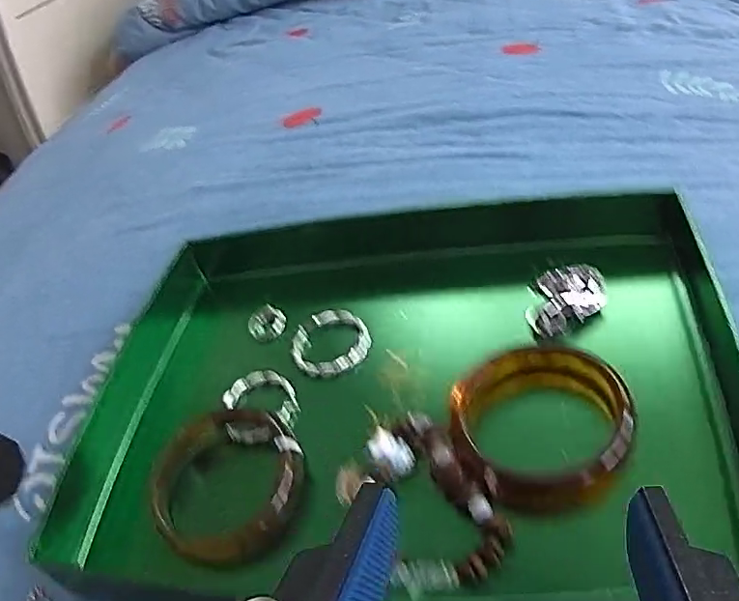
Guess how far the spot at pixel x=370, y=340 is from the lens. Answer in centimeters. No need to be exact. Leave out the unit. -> 30
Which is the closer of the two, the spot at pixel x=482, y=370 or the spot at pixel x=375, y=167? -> spot at pixel x=482, y=370
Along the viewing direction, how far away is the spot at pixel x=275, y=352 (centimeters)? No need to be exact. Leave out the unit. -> 32
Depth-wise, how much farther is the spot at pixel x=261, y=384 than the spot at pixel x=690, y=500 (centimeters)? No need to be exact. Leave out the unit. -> 11
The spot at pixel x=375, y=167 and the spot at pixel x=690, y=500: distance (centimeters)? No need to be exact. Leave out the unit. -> 34
